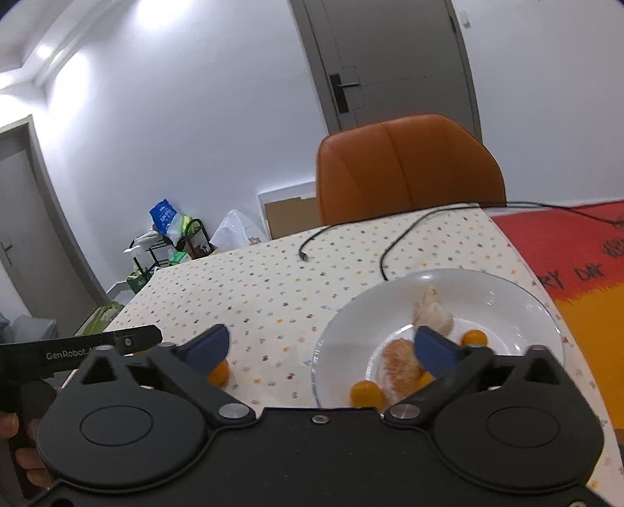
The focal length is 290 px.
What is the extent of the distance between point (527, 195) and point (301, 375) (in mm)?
1297

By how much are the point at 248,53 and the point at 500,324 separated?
1.741m

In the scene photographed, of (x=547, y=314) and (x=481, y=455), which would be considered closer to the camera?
(x=481, y=455)

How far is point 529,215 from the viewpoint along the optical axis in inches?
15.43

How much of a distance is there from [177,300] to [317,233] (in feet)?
0.906

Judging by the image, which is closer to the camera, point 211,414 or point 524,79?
point 211,414

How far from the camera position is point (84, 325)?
2.011m

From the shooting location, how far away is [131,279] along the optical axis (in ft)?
6.402

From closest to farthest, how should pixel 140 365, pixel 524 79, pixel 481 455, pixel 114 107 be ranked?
pixel 481 455
pixel 140 365
pixel 524 79
pixel 114 107

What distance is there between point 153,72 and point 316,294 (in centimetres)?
194.3

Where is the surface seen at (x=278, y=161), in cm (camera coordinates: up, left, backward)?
(56.9, 24.6, -164.7)

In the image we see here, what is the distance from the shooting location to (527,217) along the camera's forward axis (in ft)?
1.272

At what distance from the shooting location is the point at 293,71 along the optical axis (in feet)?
4.501

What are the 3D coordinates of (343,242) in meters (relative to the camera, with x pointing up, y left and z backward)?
(0.026, -0.037, -0.474)

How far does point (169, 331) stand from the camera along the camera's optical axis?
385mm

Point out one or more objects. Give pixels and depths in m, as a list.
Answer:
- white plate (503, 288): 0.236 m

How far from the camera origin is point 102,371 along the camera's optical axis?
0.068 m

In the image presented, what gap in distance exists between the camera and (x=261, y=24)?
122.8 cm
